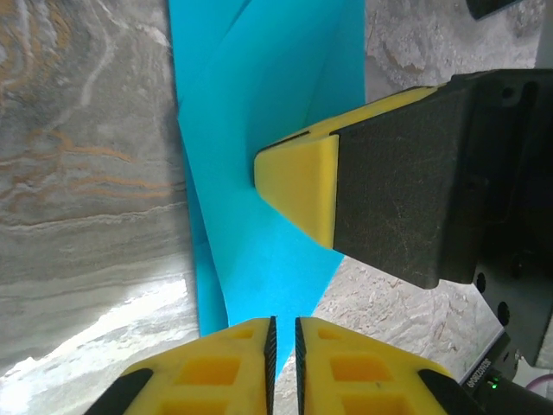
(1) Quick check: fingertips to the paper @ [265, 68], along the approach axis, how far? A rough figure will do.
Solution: 7 cm
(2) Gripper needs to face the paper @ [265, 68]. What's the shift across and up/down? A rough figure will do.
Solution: 1 cm to the left, 6 cm up
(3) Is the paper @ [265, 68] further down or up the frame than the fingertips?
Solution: up
